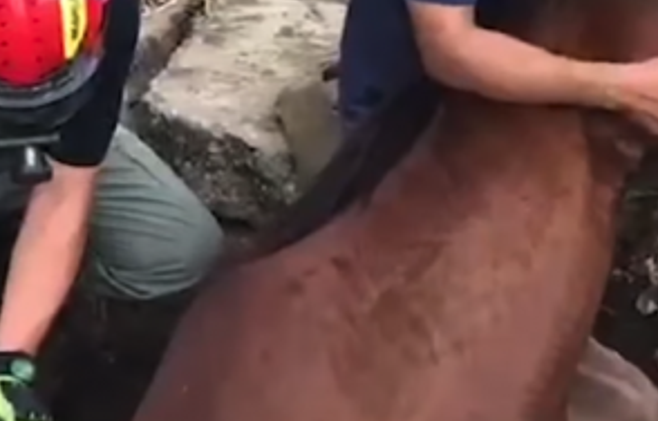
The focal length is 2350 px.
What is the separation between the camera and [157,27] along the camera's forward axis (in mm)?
4088

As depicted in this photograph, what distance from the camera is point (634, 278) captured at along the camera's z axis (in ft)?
12.1

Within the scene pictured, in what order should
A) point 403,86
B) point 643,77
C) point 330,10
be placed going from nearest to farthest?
1. point 643,77
2. point 403,86
3. point 330,10

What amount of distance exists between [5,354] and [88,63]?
16.0 inches

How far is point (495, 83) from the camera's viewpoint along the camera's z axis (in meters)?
2.74

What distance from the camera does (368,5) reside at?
330cm

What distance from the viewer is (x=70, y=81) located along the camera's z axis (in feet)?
9.24

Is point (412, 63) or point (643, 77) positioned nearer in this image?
point (643, 77)

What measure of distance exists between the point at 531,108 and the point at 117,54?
611 mm

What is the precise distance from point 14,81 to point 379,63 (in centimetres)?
69

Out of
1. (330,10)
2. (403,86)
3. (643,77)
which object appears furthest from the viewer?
(330,10)

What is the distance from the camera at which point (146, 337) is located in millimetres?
3428

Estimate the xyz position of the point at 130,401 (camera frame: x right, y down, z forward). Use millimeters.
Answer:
(-267, 258, 3181)

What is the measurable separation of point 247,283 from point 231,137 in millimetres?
895

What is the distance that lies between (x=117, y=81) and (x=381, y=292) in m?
0.56

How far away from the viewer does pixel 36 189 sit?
10.3 ft

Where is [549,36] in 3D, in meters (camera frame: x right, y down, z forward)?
(0.26, -0.21, 2.79)

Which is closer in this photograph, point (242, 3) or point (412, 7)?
point (412, 7)

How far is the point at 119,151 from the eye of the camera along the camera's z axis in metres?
3.43

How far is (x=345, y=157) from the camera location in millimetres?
2917

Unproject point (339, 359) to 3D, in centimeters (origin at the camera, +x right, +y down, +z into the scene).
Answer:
(1, 17, 272)

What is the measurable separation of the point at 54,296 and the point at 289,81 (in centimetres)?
84

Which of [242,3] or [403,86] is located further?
[242,3]
